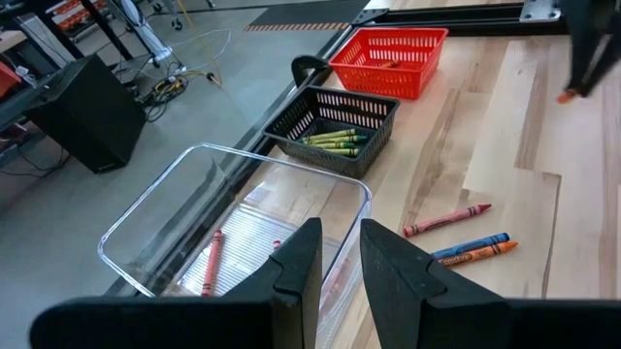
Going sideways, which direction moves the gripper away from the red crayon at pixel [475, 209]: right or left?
Left.
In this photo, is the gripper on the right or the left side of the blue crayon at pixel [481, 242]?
Left.
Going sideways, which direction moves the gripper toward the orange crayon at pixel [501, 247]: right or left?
Right.
